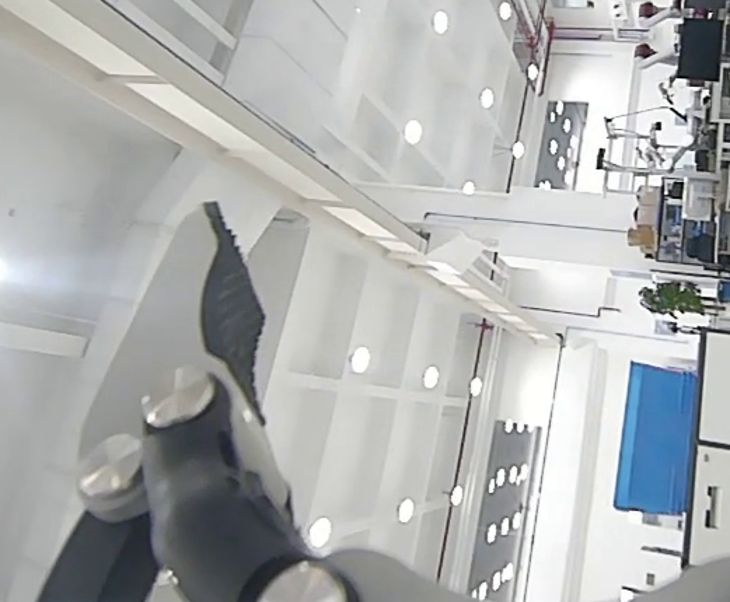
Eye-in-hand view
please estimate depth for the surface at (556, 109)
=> 645.1 centimetres.
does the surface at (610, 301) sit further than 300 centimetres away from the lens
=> Yes.
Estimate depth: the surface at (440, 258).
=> 564.5 centimetres.
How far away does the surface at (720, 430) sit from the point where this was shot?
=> 193.3 centimetres.
